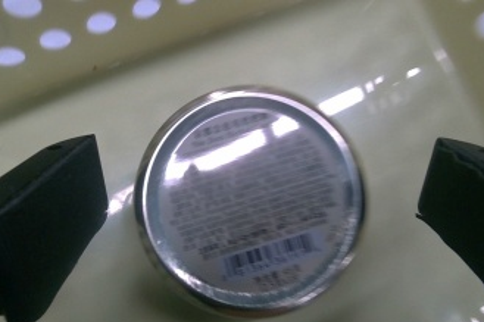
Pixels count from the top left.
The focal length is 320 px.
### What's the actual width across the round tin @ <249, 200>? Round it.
approximately 6 cm

